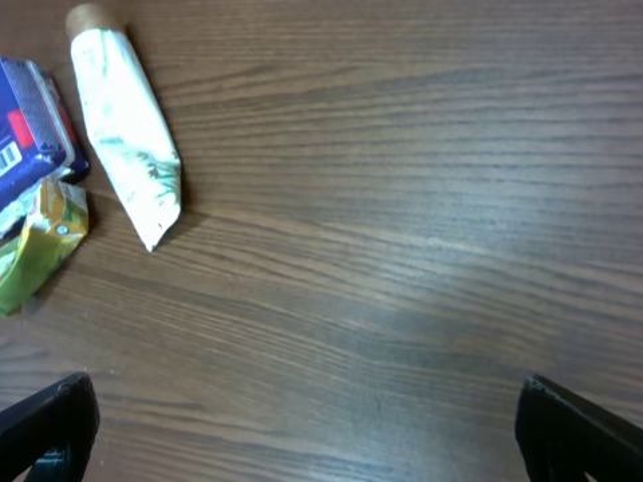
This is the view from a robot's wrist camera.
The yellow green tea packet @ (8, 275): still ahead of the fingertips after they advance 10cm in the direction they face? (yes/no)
Yes
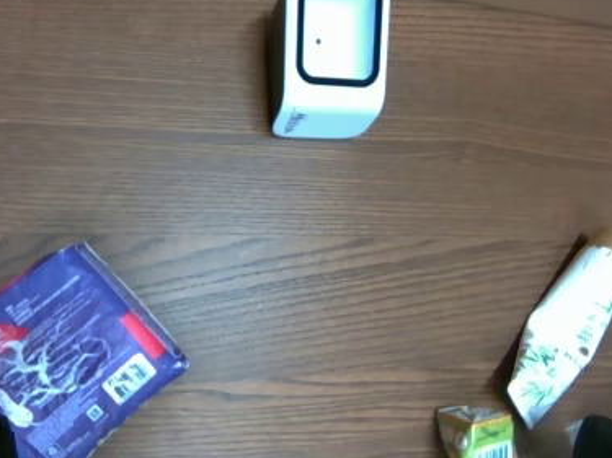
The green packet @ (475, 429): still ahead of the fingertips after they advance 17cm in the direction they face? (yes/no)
Yes
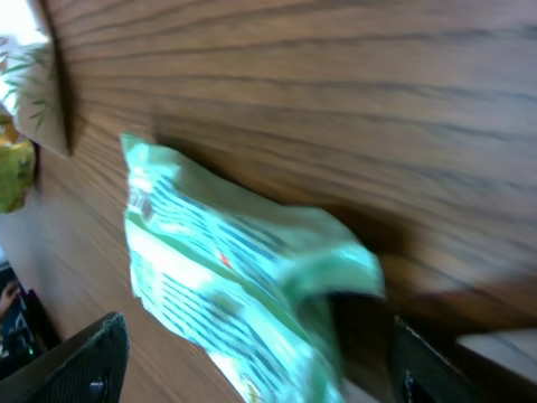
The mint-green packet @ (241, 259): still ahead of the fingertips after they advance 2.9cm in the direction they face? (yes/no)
No
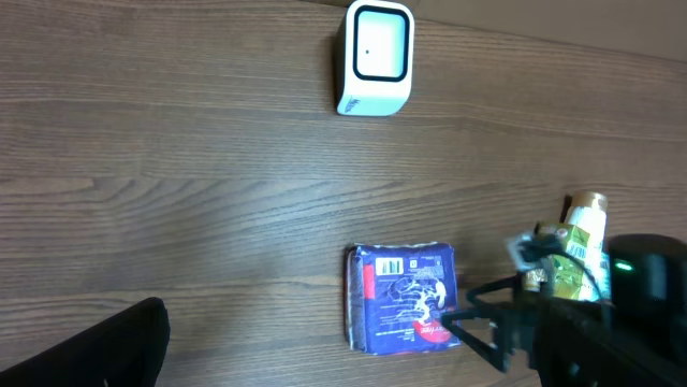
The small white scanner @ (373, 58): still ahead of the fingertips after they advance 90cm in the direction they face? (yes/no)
No
